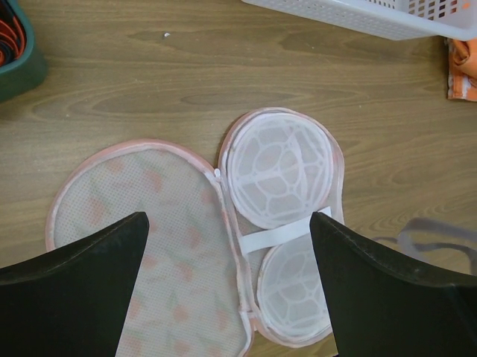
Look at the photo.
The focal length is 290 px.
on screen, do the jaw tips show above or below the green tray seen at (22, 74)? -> Below.
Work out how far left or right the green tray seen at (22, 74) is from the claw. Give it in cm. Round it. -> left by 18
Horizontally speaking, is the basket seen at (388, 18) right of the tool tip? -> Yes.
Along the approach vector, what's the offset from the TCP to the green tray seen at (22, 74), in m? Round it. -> 0.15
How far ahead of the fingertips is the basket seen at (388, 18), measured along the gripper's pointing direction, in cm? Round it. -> 26
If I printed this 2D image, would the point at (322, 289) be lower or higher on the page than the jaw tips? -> Lower.
